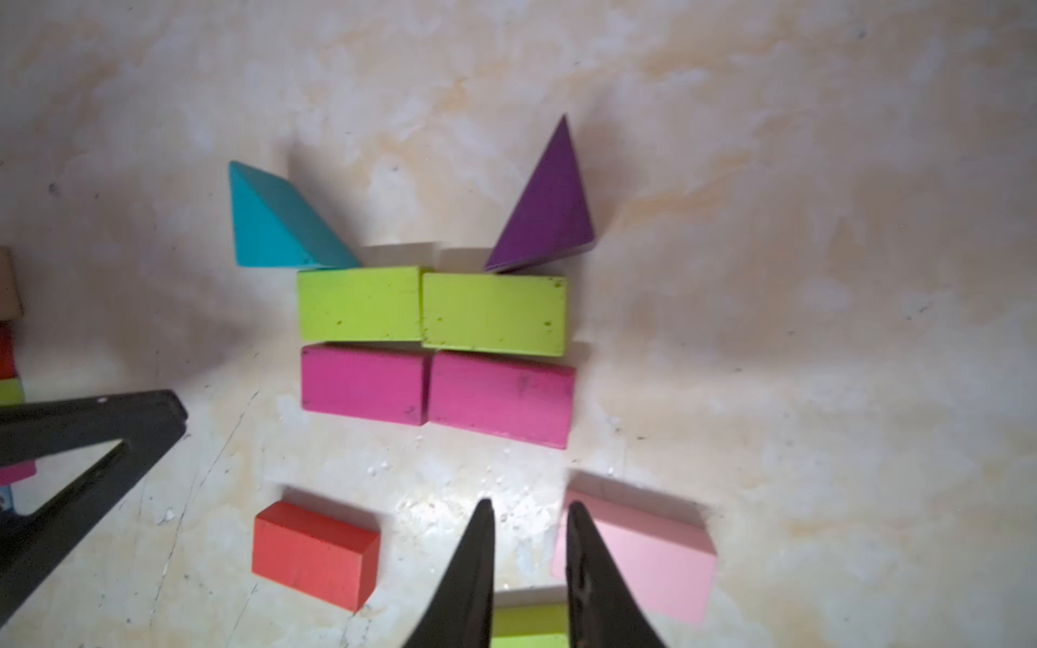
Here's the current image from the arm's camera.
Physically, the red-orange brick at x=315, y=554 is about 64 mm in length.
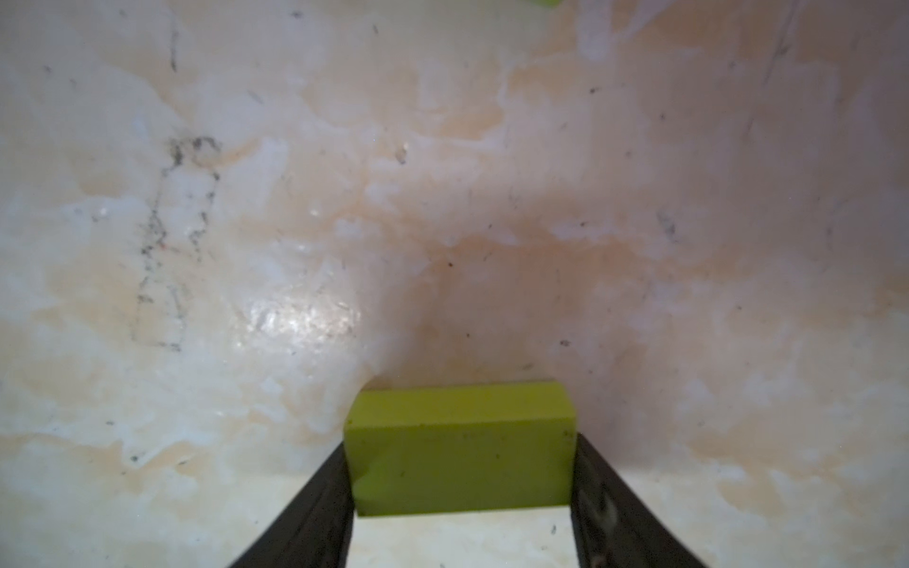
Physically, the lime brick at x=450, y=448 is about 60 mm in length.
